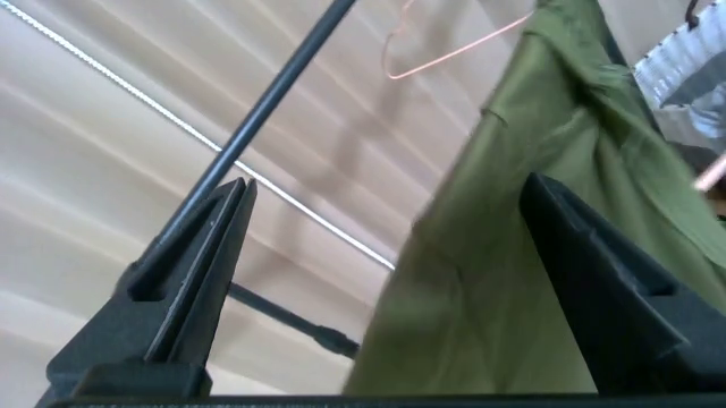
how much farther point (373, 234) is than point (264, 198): 13 centimeters
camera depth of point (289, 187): 76 centimeters
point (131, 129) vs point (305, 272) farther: point (305, 272)
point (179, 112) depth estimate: 64 centimeters
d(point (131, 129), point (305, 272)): 46 centimeters
